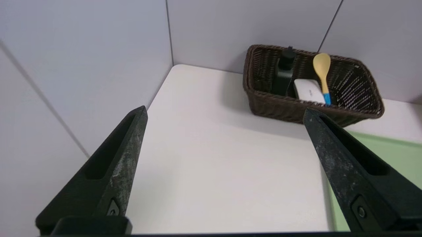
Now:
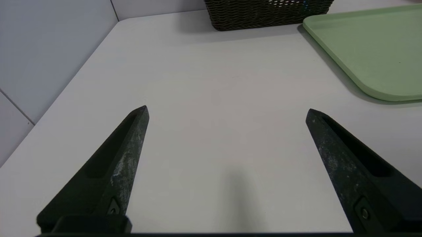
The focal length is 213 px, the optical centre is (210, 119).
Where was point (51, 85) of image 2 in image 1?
hidden
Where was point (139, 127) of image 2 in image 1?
on the gripper
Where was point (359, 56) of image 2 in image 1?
hidden
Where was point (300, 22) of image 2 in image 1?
hidden
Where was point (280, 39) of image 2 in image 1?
[297, 144]
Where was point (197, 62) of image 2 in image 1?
[227, 151]
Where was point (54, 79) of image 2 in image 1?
hidden
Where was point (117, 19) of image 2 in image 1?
[172, 63]
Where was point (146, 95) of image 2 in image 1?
[184, 176]
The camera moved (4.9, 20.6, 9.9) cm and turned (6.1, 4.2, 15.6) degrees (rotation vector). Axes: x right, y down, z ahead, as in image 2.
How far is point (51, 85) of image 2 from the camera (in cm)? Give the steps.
Same point in image 1: hidden, so can't triangulate
Estimated depth ≈ 32.0 cm
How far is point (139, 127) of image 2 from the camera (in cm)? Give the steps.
Same point in image 1: it moves with the camera, so can't triangulate
Estimated depth ≈ 10.7 cm
